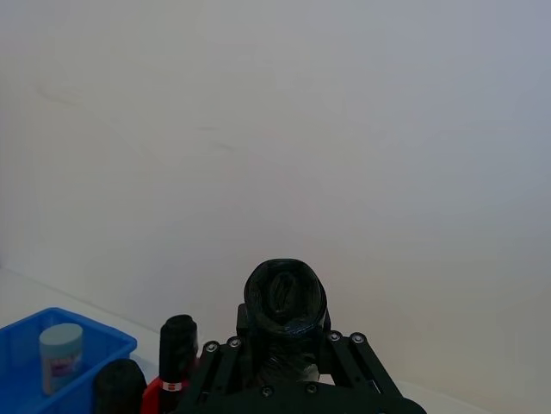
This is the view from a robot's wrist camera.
Query: What's the range from the camera to the spot at pixel [390, 339], in centimeters? Return JSON.
Result: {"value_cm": 44.7}
Query: What is the distance between the spot at pixel [257, 64] and the spot at pixel [305, 46], measured point to point, in centimeters? Return JSON.
Result: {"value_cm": 7.0}
Query: The spot at pixel [306, 368]: less than 6cm from camera? Return JSON.
Result: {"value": false}
Query: Depth estimate for the spot at pixel [72, 267], please. Measure in centimeters. Return JSON.
Result: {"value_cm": 67.7}
Query: Camera-to-spot at pixel [257, 64] range, in centimeters? Return JSON.
Result: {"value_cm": 46.4}
Query: In this picture, how far from the camera is the spot at pixel [106, 51], in centimeters? Return JSON.
Result: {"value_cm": 55.8}
